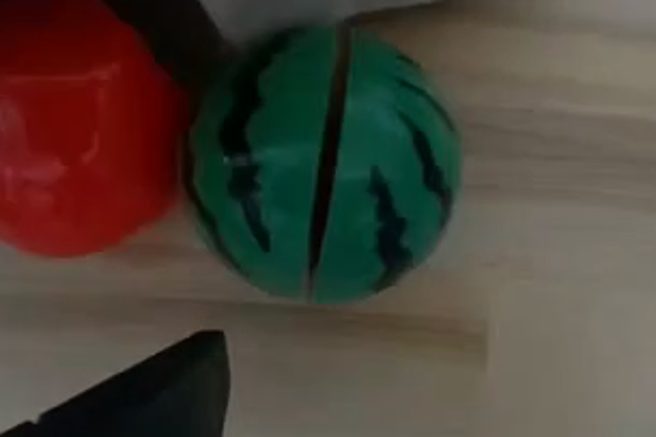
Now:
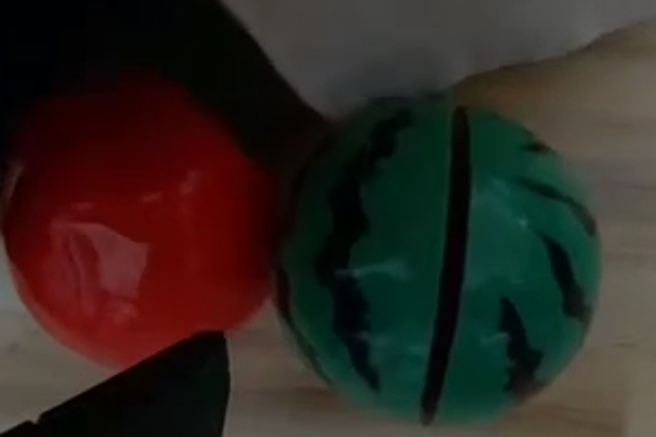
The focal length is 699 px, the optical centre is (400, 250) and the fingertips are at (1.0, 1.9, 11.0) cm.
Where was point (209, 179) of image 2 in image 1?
[127, 80]
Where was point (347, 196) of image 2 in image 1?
[247, 82]
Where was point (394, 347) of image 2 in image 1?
[283, 218]
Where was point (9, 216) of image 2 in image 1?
out of view
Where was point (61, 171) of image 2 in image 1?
out of view
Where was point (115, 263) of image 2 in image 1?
[37, 144]
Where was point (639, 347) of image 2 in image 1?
[502, 266]
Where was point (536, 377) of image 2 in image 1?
[403, 245]
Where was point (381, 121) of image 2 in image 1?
[278, 33]
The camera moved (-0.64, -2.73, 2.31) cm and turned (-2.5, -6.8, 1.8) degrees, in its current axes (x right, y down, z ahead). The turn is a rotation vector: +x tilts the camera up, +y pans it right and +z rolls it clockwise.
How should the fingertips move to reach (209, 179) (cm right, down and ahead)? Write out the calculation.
In image 1: (127, 80)
Lens distortion: small
Without the rotation = (127, 80) rotated by (2.5, 6.8, -1.8) degrees = (211, 62)
Parallax in y = 62 - 179 = -117 px
Pixels from centre = 62 - 250 = -188 px
Depth = (focal length · move down - pixels from centre · move ahead) / parallax = (699 · (-2.73) - (-188) · 2.31) / (-117) = (-1908.27 - (-434.28)) / (-117) = -1473.99 / (-117) = 12.6 cm
Right of the camera = (x - centre x) · depth / focal length = (209 - 400) · 12.6 / 699 = -3.4 cm
Down from the camera = (y - centre y) · depth / focal length = (179 - 250) · 12.6 / 699 = -1.3 cm
Offset = (right, down, depth) - fingertips = (-3.4, -1.3, 12.6) - (1.0, 1.9, 11.0) = (-4.4, -3.2, 1.6) cm
Between the fingers? no
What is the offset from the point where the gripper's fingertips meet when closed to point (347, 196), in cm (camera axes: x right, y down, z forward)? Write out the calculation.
In image 1: (247, 82)
Lens distortion: small
Without the rotation = (247, 82) rotated by (2.5, 6.8, -1.8) degrees = (325, 56)
Parallax in y = 56 - 196 = -140 px
Pixels from centre = 56 - 250 = -194 px
Depth = (focal length · move down - pixels from centre · move ahead) / parallax = (699 · (-2.73) - (-194) · 2.31) / (-140) = (-1908.27 - (-448.14)) / (-140) = -1460.13 / (-140) = 10.4 cm
Right of the camera = (x - centre x) · depth / focal length = (347 - 400) · 10.4 / 699 = -0.8 cm
Down from the camera = (y - centre y) · depth / focal length = (196 - 250) · 10.4 / 699 = -0.8 cm
Offset = (right, down, depth) - fingertips = (-0.8, -0.8, 10.4) - (1.0, 1.9, 11.0) = (-1.8, -2.7, -0.6) cm
Between the fingers? no
